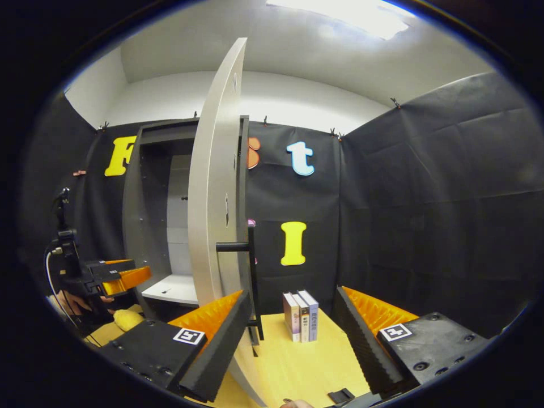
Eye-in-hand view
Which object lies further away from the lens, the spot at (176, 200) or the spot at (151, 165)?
spot at (176, 200)

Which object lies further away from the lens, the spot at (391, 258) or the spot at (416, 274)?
spot at (391, 258)

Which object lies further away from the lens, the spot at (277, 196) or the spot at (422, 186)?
spot at (277, 196)

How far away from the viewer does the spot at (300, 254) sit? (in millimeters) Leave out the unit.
1001

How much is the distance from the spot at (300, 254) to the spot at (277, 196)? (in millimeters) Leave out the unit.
399

